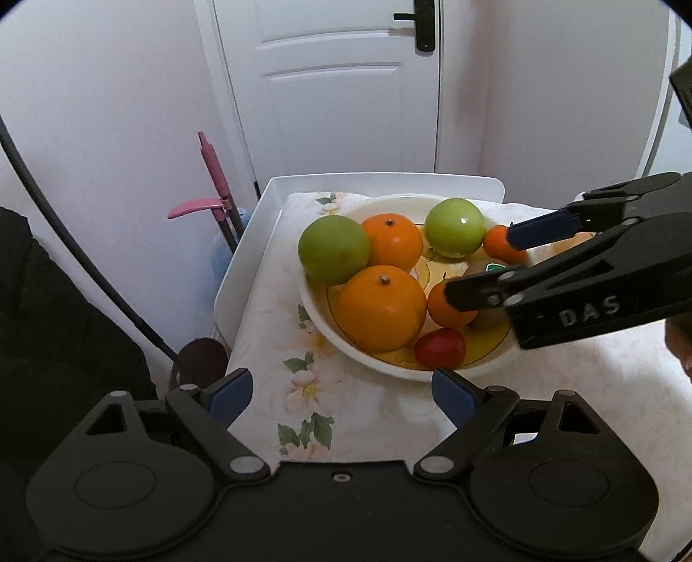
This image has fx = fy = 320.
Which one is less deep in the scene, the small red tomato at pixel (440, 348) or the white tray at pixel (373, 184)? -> The small red tomato
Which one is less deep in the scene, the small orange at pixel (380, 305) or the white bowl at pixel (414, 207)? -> The small orange
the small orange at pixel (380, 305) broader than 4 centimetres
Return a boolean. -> True
